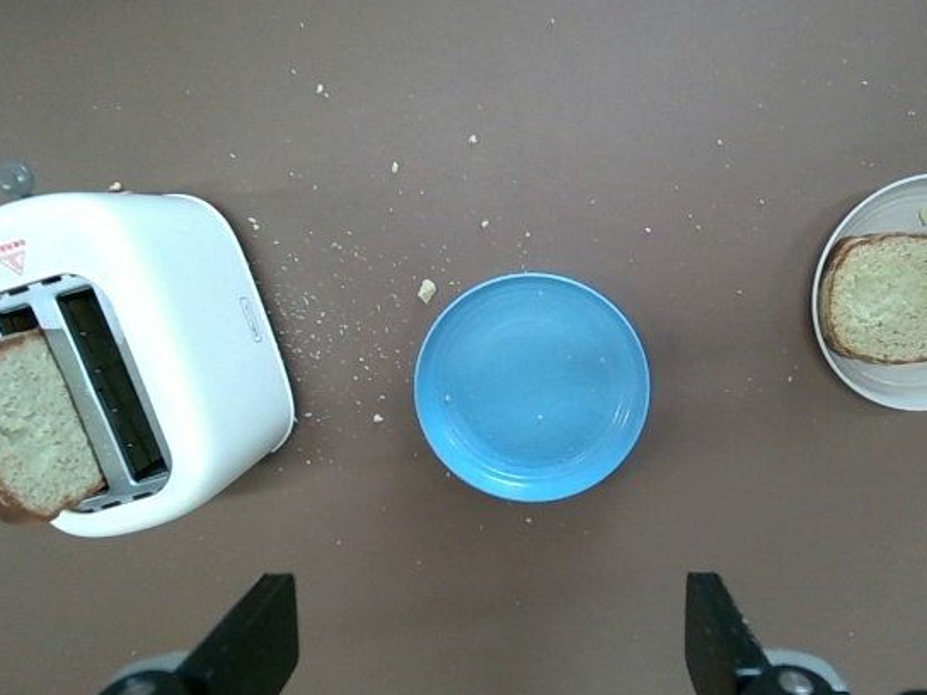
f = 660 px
- What lateral offset separates the blue plate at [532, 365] from the gripper's fingertips?
- Right: 0.3 inches
- In the approach direction, what's the distance between the fingertips and the white toaster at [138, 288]?
- 9.8 inches
- How far past the fingertips, in the pointing direction, is the blue plate?
- 16.0 inches
- Please state the horizontal and vertical adjustment that aligns the gripper's axis with the white toaster.
- Left: 9.3 inches, up: 2.8 inches
- In the wrist camera's image, what's the vertical gap between the blue plate and the gripper's pointing direction?
- Up: 0.1 inches
